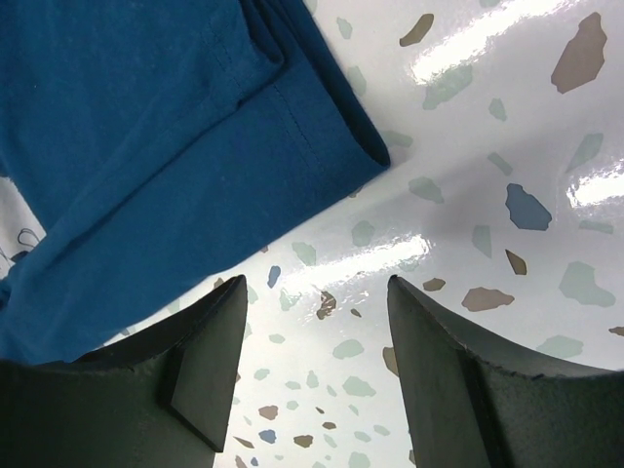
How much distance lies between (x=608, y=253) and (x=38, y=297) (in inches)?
15.86

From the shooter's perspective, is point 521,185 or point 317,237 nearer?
point 521,185

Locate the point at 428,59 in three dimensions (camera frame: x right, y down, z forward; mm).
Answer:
(40, -66, 140)

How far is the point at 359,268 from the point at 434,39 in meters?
0.10

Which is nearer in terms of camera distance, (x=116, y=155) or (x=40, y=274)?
(x=116, y=155)

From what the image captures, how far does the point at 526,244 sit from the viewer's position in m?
0.15

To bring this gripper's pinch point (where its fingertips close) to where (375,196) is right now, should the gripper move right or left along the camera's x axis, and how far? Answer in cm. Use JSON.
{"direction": "right", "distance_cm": 2.6}

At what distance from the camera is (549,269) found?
150 millimetres

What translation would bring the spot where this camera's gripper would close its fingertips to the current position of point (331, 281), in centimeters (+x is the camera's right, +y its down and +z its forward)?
(0.7, 0.3, 5.0)

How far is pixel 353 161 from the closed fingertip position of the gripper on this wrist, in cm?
5.7

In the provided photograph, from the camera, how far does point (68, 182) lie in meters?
0.26

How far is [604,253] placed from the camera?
140mm

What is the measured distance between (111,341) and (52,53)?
0.721 ft

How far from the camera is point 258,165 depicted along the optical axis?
186 millimetres

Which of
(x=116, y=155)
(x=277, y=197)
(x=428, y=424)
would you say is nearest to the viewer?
(x=428, y=424)

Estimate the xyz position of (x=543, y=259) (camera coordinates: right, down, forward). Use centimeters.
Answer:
(8.8, 0.8, 15.0)

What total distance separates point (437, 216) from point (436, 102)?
0.05 meters

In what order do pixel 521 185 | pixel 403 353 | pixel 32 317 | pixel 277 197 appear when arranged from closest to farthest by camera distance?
pixel 403 353 < pixel 521 185 < pixel 277 197 < pixel 32 317

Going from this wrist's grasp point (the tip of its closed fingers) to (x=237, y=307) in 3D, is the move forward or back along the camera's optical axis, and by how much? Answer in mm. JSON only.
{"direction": "back", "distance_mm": 19}

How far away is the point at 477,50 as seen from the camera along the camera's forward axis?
0.435ft

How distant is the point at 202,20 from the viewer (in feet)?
0.56

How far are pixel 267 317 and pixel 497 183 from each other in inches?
5.78

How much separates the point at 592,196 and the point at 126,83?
0.733ft

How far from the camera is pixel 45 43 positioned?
0.715 ft

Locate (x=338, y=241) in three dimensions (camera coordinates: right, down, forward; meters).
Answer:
(0.009, 0.001, 0.188)

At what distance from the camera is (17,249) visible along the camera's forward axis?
318 mm

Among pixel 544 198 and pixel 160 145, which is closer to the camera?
pixel 544 198
